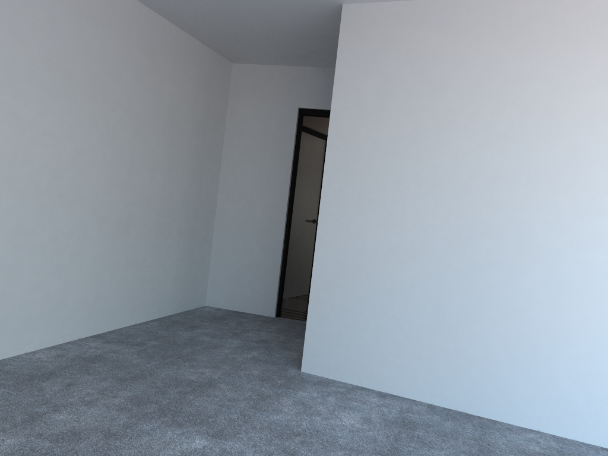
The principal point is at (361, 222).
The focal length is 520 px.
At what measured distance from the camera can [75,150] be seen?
11.4 feet

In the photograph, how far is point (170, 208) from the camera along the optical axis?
15.1ft

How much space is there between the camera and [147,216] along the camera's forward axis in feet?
14.1

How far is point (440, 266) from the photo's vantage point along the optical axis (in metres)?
3.20

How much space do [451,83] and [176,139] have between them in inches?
100

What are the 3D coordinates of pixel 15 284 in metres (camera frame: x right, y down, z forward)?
(-2.08, 0.37, 3.15)

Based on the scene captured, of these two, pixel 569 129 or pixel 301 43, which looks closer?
pixel 569 129

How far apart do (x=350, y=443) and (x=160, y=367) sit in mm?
1462

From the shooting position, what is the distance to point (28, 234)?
319cm

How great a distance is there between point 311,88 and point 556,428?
3674 mm

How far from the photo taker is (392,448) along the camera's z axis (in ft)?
8.24

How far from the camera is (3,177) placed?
9.82ft

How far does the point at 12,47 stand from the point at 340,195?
2.07 meters

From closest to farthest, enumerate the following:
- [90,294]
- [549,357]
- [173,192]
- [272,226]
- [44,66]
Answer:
[549,357], [44,66], [90,294], [173,192], [272,226]

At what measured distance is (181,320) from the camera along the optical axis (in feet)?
15.1

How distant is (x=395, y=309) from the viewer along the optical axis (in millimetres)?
3305

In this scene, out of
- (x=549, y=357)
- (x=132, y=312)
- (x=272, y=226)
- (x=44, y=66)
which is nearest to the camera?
(x=549, y=357)

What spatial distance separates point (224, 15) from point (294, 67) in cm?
124

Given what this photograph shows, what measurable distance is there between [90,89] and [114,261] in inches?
50.1

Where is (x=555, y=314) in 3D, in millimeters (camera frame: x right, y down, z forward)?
(1093, 516, 2944)

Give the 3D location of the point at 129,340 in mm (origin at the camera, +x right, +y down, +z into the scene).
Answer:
(-1692, 859, 3812)

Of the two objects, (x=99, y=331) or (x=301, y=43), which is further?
(x=301, y=43)

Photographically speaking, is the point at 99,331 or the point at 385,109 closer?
the point at 385,109
